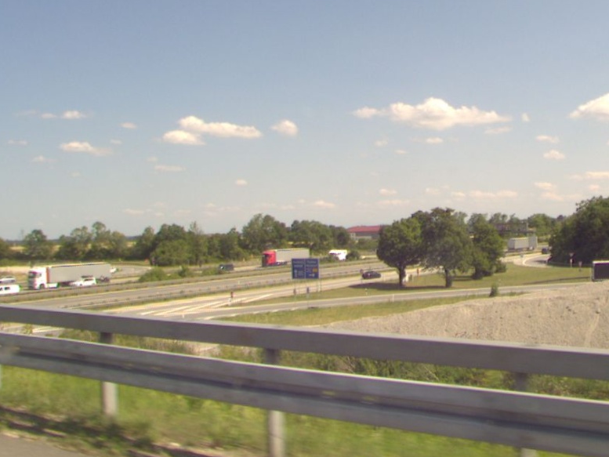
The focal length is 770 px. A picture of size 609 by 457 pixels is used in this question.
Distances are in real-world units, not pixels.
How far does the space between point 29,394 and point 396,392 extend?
2809 centimetres

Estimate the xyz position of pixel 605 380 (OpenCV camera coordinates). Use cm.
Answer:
(1268, 613, 3105)

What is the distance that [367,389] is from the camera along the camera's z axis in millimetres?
35525

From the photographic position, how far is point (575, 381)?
31.1m

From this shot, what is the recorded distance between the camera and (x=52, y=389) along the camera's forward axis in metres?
8.43

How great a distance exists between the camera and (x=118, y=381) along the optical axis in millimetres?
6478

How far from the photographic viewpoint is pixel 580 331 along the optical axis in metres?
36.5

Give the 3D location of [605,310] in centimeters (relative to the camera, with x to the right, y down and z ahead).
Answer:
(1504, 390, 3687)

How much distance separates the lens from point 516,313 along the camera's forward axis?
39.9 m

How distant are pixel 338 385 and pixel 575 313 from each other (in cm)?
1248

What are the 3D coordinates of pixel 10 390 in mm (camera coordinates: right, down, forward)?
(-3062, 1651, 8513)

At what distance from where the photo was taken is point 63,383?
856 cm

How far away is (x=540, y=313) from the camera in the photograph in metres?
38.9

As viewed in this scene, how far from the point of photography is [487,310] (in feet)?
135
